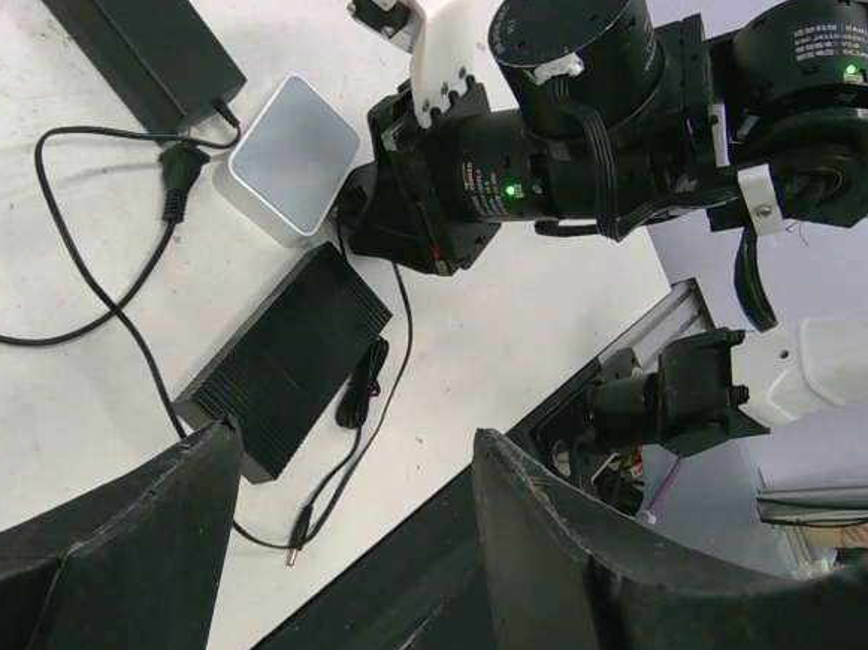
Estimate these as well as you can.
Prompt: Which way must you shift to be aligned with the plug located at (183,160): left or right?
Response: Left.

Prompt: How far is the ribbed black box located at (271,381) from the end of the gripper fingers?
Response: 21.9 centimeters.

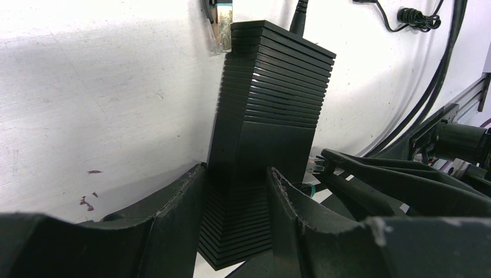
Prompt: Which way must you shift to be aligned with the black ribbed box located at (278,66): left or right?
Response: Right.

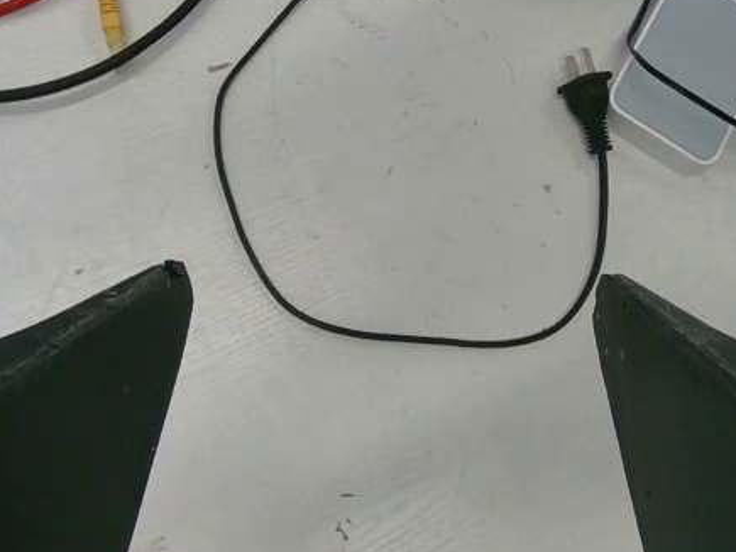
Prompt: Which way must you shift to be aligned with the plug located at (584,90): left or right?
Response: Right.

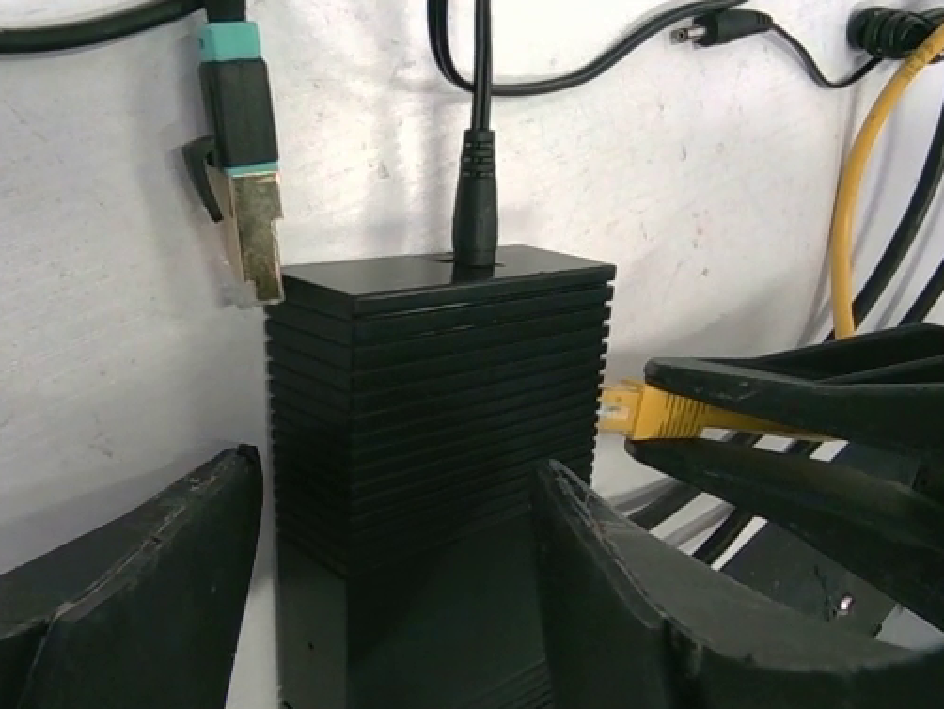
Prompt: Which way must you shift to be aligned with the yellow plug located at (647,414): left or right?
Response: Right.

